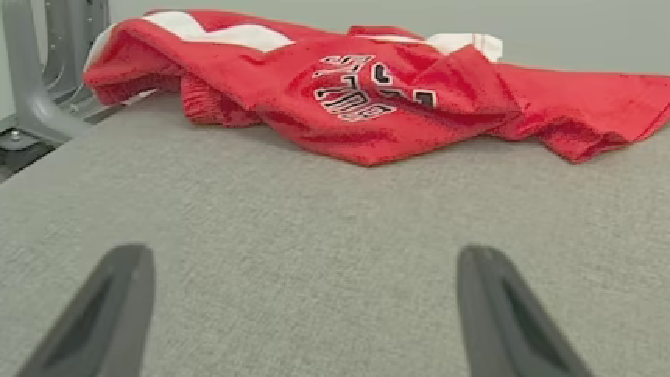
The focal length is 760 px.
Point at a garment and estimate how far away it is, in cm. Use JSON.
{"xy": [374, 94], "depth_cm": 39.7}
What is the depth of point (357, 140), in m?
0.383
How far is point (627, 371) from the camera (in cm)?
27.1
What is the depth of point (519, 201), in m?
0.357
